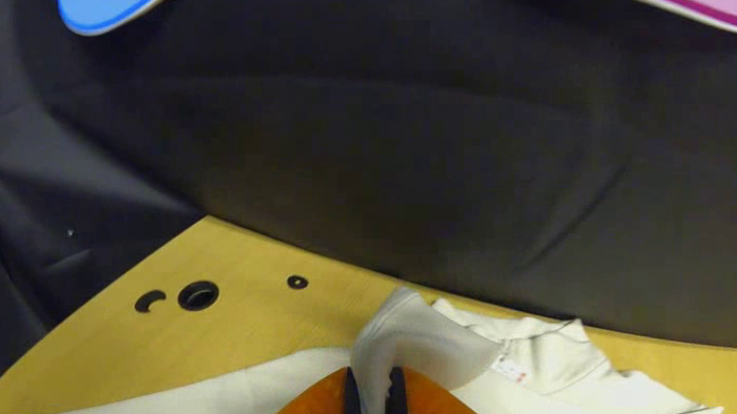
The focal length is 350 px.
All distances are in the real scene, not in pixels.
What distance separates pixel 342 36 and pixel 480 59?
73 mm

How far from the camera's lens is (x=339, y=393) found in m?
0.10

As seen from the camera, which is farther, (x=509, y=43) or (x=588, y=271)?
(x=588, y=271)

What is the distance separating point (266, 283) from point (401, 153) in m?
0.23

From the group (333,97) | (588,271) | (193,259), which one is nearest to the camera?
(333,97)

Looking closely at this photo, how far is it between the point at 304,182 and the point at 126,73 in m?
0.21

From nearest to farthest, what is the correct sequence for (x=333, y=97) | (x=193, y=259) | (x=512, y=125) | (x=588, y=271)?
(x=512, y=125) < (x=333, y=97) < (x=588, y=271) < (x=193, y=259)

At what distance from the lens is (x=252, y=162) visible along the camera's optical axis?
0.28 meters

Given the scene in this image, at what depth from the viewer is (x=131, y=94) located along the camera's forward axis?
0.25 m

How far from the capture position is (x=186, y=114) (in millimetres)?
253

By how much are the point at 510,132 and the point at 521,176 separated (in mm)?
35

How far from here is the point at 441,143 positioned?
19.3 centimetres

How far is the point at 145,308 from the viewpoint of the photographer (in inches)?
12.35

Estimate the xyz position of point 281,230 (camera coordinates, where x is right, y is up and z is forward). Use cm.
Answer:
(-9.5, -2.9, 35.7)

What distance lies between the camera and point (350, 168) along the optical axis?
241 millimetres

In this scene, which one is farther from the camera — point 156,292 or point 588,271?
point 156,292

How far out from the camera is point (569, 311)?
0.28 m

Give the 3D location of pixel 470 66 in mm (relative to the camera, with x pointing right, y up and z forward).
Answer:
(50, 79, 148)

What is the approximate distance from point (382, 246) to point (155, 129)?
10.51 inches

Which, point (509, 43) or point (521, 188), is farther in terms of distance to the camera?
point (521, 188)

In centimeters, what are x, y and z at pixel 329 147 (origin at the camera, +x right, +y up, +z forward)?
(-2.7, 4.7, 23.1)

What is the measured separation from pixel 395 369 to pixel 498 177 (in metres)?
0.14

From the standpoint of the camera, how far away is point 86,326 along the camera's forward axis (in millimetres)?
283
